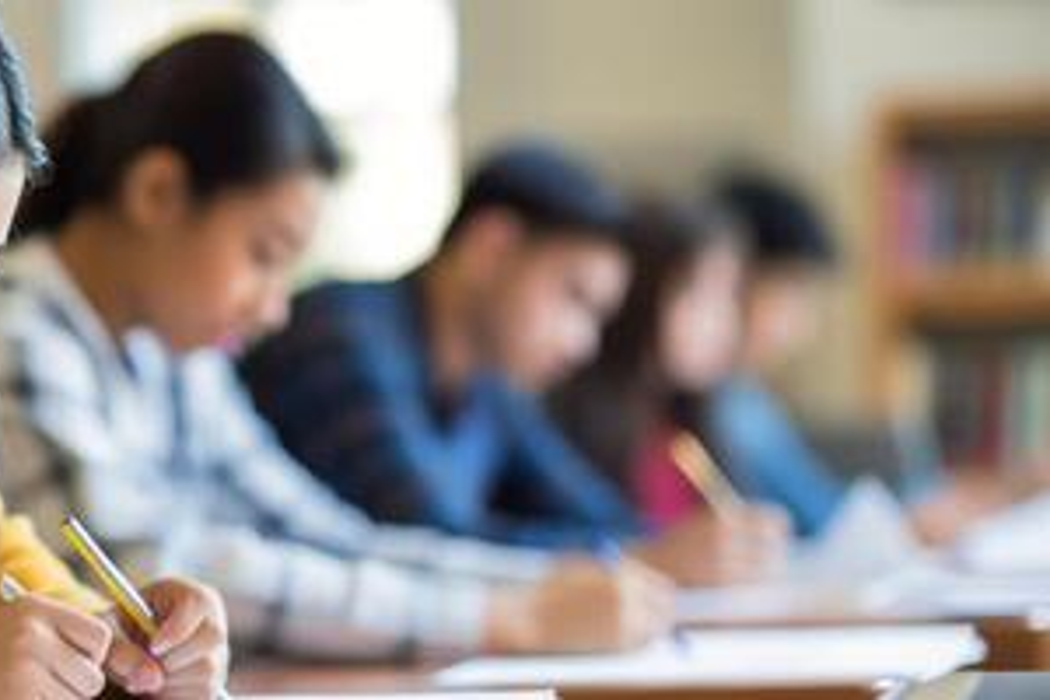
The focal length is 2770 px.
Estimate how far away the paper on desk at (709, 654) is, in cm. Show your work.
Edge pixels: (453, 665), (986, 651)
Physical size ≈ 34.0 cm
Size in pixels = √((986 - 453)² + (665 - 651)²) = 533 px
Distance from the camera = focal length × physical size / size in pixels = 2770 × 34.0 / 533 = 176.7 cm
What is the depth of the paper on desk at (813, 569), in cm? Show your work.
Edge pixels: (683, 620), (888, 490)
Physical size ≈ 23.4 cm
Size in pixels = √((888 - 683)² + (620 - 490)²) = 243 px
Distance from the camera = focal length × physical size / size in pixels = 2770 × 23.4 / 243 = 266.7 cm
